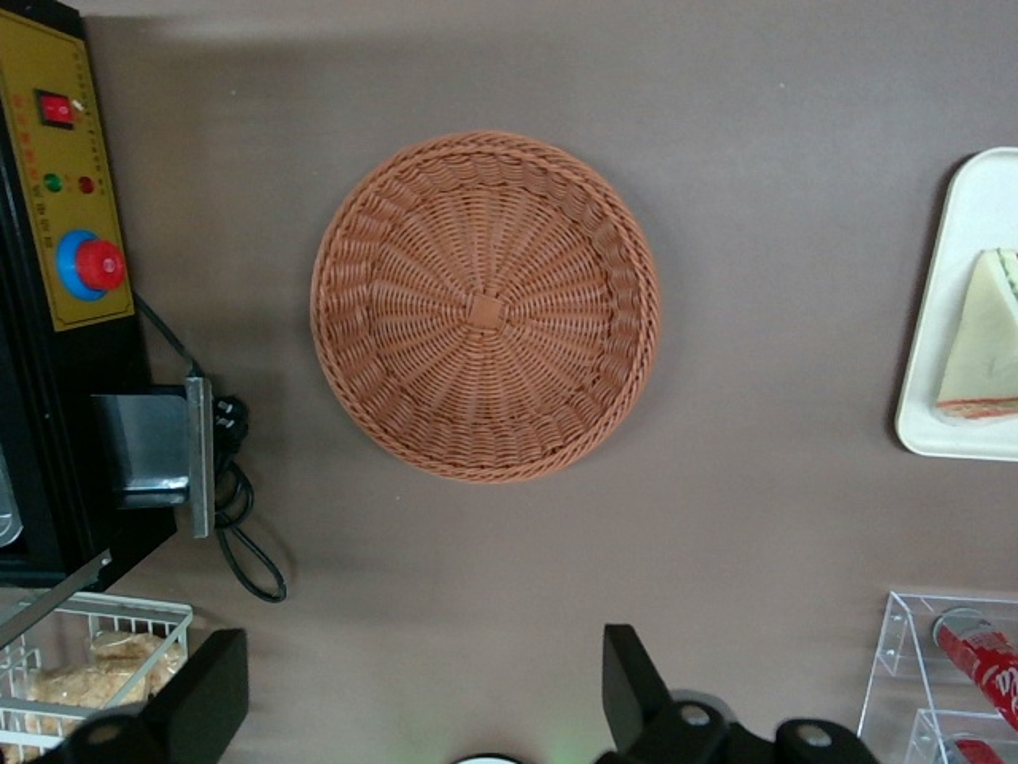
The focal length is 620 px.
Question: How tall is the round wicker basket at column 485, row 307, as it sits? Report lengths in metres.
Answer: The round wicker basket at column 485, row 307 rises 0.06 m from the table.

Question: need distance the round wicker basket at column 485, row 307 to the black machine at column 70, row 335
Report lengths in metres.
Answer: The distance of the round wicker basket at column 485, row 307 from the black machine at column 70, row 335 is about 0.34 m.

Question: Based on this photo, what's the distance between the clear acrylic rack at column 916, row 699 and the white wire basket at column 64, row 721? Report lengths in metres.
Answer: A straight line from the clear acrylic rack at column 916, row 699 to the white wire basket at column 64, row 721 would be 0.85 m long.

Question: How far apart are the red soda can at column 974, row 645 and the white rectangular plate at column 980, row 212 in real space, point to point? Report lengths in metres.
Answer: The 3D distance between the red soda can at column 974, row 645 and the white rectangular plate at column 980, row 212 comes to 0.40 m.

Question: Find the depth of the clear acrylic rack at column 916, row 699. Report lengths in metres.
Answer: The camera is separated from the clear acrylic rack at column 916, row 699 by 0.64 m.

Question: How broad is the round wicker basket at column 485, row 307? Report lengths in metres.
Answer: From the image, the width of the round wicker basket at column 485, row 307 is estimated at 0.29 m.

